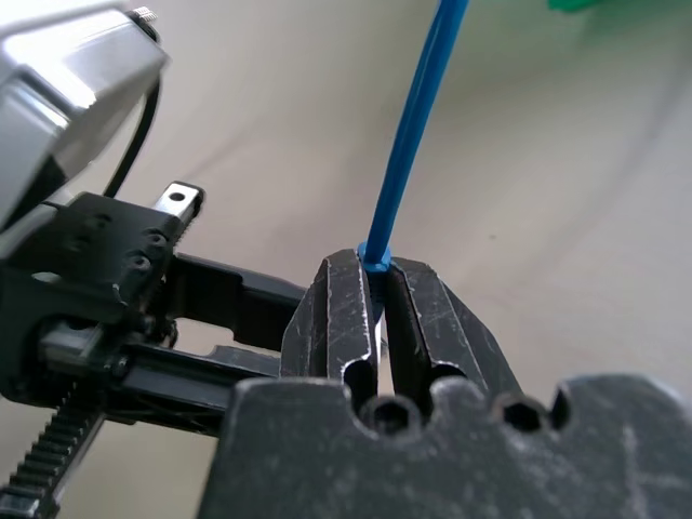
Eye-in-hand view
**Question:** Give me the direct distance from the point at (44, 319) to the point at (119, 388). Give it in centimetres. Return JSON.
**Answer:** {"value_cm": 2.4}

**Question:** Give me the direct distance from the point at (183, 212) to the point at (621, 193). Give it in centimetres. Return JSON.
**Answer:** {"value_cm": 14.3}

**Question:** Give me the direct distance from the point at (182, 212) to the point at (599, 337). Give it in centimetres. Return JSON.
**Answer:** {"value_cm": 13.3}

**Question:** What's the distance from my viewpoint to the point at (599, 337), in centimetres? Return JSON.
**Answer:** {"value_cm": 12.0}

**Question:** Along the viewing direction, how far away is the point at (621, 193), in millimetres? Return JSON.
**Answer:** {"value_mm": 136}

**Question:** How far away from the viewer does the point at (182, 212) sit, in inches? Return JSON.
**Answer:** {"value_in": 5.5}

